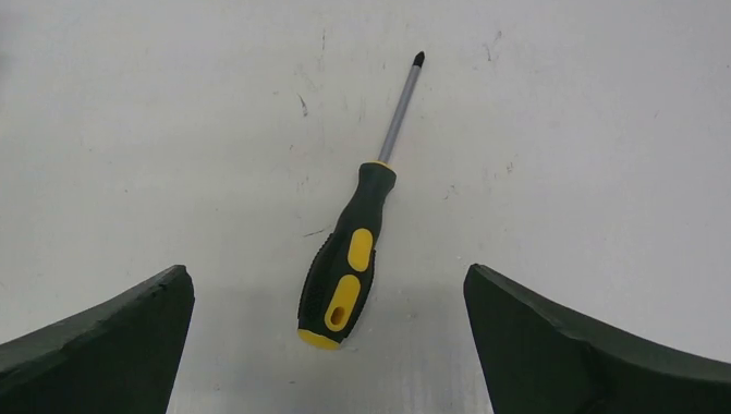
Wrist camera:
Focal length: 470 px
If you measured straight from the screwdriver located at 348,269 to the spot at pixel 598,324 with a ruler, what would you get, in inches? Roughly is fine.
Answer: about 4 inches
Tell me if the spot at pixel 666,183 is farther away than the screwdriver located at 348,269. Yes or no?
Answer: yes
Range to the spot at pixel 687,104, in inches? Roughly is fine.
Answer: about 10 inches
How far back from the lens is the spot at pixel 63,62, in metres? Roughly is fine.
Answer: about 0.25 metres
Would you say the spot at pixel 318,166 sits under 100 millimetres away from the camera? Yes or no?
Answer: no
